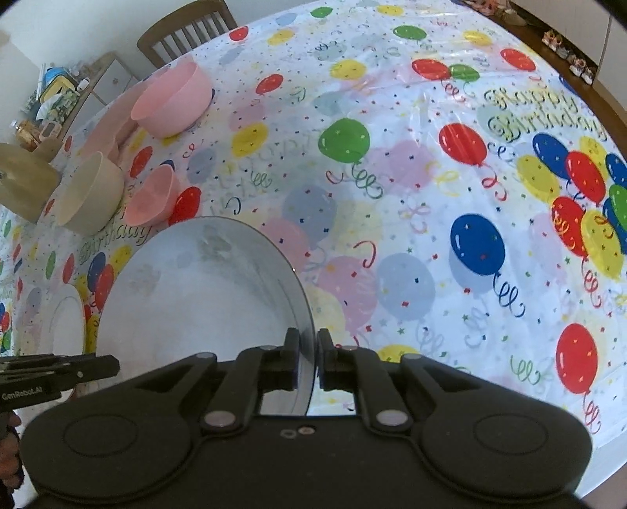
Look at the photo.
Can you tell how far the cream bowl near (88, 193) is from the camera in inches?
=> 10.5
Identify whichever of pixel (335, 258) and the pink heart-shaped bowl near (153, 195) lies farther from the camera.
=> pink heart-shaped bowl near (153, 195)
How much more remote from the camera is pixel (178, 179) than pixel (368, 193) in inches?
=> 3.1
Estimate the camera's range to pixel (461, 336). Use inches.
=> 6.3
